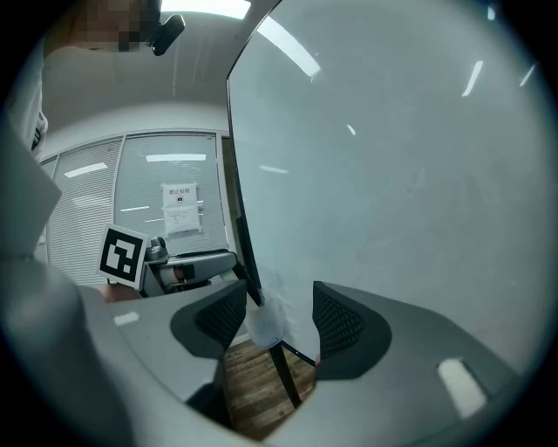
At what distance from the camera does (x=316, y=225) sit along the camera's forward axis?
5.92 inches

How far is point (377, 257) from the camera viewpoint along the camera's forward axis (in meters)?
0.101

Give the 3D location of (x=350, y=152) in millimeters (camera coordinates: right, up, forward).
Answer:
(66, 64, 107)

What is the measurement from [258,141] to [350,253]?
232 mm

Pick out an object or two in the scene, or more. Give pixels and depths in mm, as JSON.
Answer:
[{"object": "small translucent whiteboard box", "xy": [265, 319], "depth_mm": 200}]

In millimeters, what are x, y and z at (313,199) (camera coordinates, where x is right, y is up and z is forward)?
(40, 25, 149)

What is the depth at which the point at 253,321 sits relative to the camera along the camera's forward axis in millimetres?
192

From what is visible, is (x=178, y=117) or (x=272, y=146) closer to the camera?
(x=272, y=146)

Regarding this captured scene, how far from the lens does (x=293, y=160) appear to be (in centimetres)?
16.4

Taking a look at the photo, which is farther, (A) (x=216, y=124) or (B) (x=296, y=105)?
(A) (x=216, y=124)

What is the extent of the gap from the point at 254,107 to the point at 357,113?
222 millimetres

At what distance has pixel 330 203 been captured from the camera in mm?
133

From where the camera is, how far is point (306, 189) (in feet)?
0.508

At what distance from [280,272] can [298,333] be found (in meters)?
0.129

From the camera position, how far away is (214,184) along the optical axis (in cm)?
125.3

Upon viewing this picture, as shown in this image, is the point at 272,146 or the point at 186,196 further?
the point at 186,196

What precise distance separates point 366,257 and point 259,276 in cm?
23.8

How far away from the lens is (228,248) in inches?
48.76
